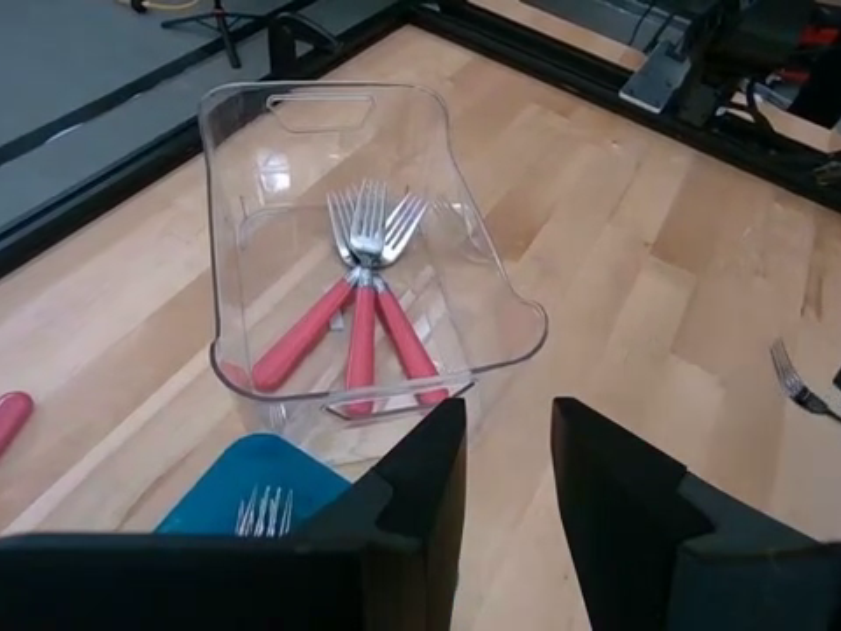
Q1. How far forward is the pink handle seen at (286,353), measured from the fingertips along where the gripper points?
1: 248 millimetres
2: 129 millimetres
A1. 1: 248 millimetres

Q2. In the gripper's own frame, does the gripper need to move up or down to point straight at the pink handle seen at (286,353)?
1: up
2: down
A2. 2: down

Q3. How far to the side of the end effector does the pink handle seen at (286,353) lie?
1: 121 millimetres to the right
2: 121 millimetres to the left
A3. 2: 121 millimetres to the left

